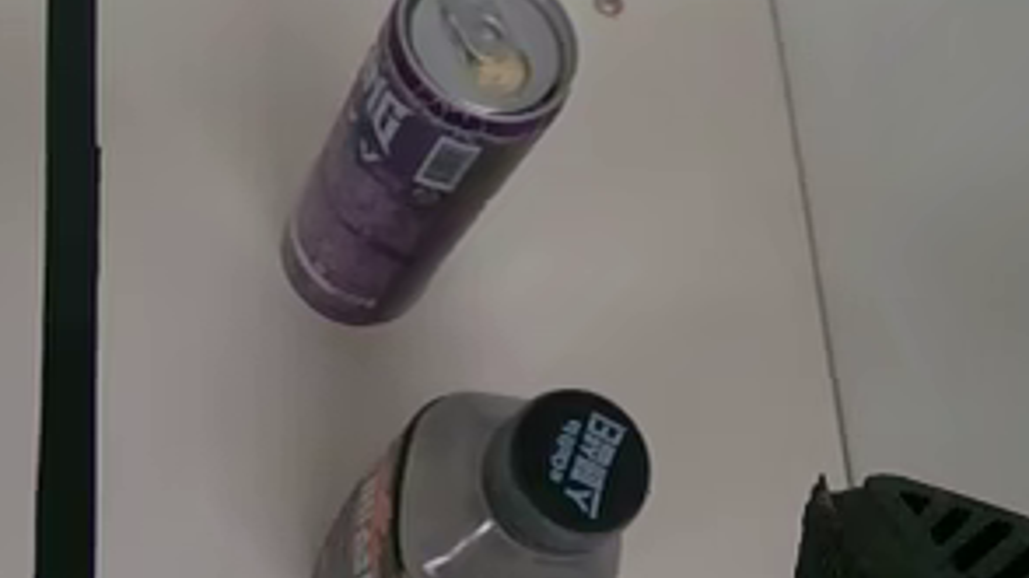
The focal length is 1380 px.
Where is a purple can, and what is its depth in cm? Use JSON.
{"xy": [474, 57], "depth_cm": 39.0}
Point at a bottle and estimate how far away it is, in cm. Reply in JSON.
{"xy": [474, 548], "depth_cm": 36.1}
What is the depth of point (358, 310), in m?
0.504
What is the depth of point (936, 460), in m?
0.523
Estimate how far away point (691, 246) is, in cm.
57.9
